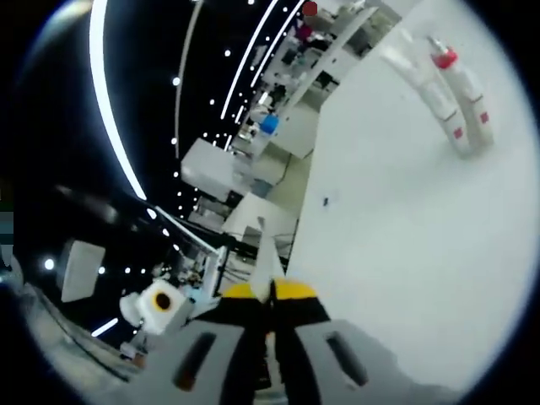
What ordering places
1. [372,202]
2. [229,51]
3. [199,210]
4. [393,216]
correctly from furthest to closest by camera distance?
[199,210] → [229,51] → [372,202] → [393,216]

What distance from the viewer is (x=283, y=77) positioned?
4413 millimetres

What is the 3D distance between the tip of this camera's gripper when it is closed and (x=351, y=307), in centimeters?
19.3

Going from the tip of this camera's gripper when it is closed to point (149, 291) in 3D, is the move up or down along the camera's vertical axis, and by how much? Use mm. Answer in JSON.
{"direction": "down", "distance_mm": 52}

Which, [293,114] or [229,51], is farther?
[229,51]

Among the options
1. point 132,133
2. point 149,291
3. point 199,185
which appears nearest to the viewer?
point 149,291

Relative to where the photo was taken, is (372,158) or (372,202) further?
(372,158)

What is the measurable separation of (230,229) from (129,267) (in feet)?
11.748

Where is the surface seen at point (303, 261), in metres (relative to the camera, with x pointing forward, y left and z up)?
(0.425, -0.086, -0.157)

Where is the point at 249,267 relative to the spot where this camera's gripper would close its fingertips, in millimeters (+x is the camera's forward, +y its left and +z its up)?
(1622, 223, -641)

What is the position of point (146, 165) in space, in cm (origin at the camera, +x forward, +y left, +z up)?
(300.3, 258.7, 73.1)

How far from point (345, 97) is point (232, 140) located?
5.083 meters

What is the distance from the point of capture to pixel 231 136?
17.280 ft

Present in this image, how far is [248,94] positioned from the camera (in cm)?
515.5

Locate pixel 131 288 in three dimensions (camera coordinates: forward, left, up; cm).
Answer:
(332.9, 386.9, -245.2)

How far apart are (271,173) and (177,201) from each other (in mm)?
3594

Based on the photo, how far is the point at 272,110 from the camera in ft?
16.427

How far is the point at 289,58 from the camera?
3901mm

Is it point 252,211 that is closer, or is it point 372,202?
point 372,202

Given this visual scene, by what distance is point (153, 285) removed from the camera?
0.164 meters

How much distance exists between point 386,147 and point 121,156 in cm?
262.9

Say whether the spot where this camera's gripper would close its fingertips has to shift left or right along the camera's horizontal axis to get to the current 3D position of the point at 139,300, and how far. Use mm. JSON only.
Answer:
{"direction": "left", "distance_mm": 165}

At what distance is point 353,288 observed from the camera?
24.3 cm

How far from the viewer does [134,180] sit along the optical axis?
2.269m

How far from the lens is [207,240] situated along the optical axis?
668 mm

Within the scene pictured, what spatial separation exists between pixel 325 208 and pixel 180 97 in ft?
10.832

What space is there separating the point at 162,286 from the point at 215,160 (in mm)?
4599
